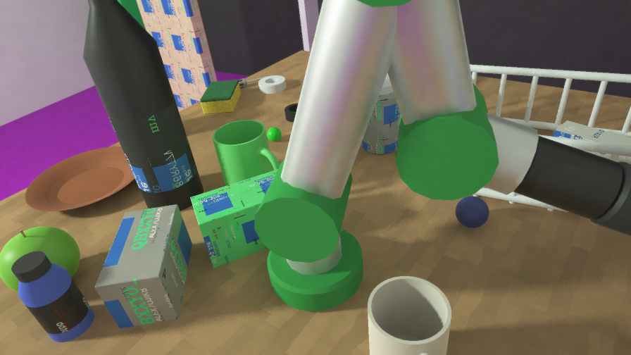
### For the spot at pixel (551, 239) and the spot at pixel (82, 162), which is farther from the camera?
the spot at pixel (82, 162)

### The plate near (80, 180) and the mug near (244, 154): which of them is farther from the lens?
the plate

### How far does the camera sit from the box near (146, 268)?
approximately 423 mm

### camera to the ball near (274, 134) distance pls
approximately 738 mm

### Depth-wise, the spot at pixel (587, 232) or the spot at pixel (572, 294): which comes first?
the spot at pixel (572, 294)

